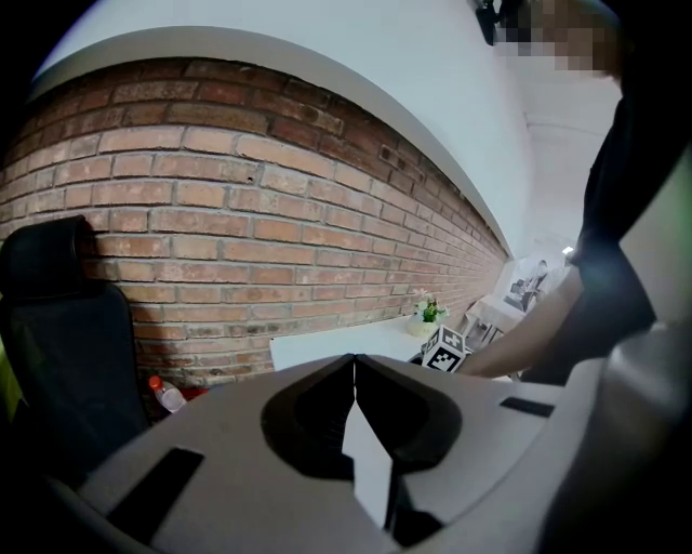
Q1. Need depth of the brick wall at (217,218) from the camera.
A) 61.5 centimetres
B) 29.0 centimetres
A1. B

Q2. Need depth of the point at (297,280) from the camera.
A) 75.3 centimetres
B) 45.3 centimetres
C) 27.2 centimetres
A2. B

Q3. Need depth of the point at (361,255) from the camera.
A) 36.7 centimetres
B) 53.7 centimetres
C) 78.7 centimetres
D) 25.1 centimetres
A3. B

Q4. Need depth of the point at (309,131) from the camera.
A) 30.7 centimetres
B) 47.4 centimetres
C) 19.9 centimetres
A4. A

